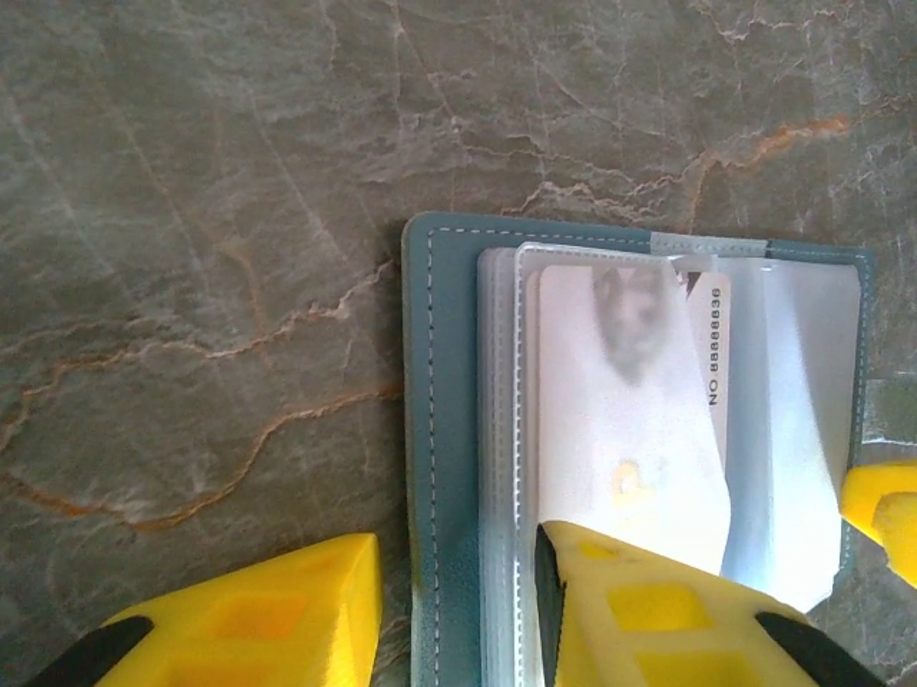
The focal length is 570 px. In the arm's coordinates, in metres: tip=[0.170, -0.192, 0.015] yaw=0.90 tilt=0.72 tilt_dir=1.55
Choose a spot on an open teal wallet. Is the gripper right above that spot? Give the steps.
Open teal wallet: pixel (431, 457)
Where the gripper would land: (457, 552)
Offset right in the image: about -0.004 m
Offset up in the image: about 0.017 m
Image right, in the arm's axes = (cos(yaw), sin(yaw)) = (cos(0.90), sin(0.90)) = (0.622, 0.783)
Image up, in the arm's axes = (-sin(yaw), cos(yaw)) = (-0.783, 0.622)
Move = offset right * image right + offset up * image up = -0.004 * (0.622, 0.783) + 0.017 * (-0.783, 0.622) = (-0.016, 0.007) m
New position = tip + move = (0.170, -0.192) + (-0.016, 0.007) = (0.154, -0.185) m
Length of the move = sqrt((-0.016)^2 + 0.007^2) = 0.017 m
Lined up (within 0.02 m)? 0.017 < 0.02, so yes
